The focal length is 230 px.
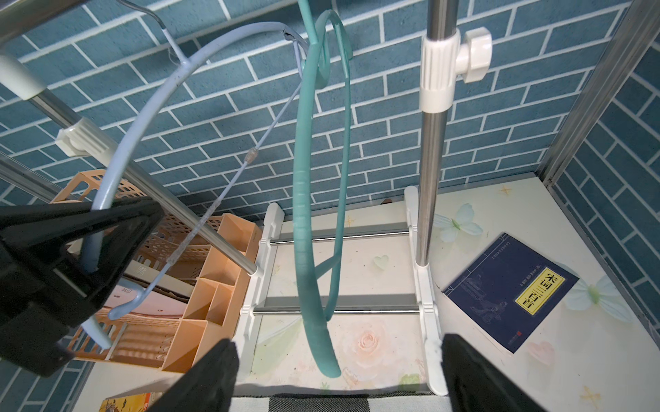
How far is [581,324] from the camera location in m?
0.383

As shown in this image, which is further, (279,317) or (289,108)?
(279,317)

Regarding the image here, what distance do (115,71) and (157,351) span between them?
53.9cm

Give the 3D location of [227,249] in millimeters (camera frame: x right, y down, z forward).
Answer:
(-206, 66, 450)

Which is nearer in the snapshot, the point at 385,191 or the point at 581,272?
the point at 581,272

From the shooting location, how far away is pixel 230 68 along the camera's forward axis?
0.388 metres

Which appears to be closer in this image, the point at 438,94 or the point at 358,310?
the point at 438,94

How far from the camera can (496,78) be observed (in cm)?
40.8

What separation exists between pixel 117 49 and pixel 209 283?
0.418 m

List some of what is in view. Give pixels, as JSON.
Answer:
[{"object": "teal hanger", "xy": [303, 199]}, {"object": "pale blue hanger", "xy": [143, 121]}]

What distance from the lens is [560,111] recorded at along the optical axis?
0.460m

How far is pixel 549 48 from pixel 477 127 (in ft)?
0.473

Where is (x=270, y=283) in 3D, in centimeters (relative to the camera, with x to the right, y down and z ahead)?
(-15.2, 15.8, 56.2)

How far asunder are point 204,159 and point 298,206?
19.88 inches

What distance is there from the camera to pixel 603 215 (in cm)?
46.5

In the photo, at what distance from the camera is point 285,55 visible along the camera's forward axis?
0.374 m

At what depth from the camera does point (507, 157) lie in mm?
545

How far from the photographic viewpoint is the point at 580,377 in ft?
1.151
